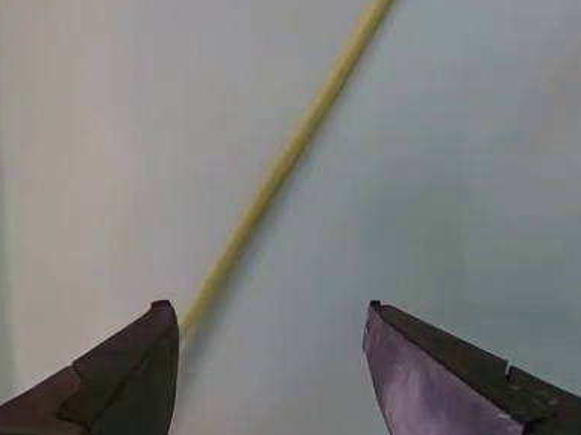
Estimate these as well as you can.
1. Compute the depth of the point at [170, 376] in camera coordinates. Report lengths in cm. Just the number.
9.2
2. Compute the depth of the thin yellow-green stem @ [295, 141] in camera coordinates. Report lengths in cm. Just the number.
12.6
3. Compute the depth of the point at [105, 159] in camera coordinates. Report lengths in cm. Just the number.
14.3
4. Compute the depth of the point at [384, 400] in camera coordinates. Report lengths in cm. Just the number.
9.6
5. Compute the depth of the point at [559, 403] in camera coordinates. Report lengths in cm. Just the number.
6.6
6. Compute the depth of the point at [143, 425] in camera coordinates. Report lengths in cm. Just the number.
7.3
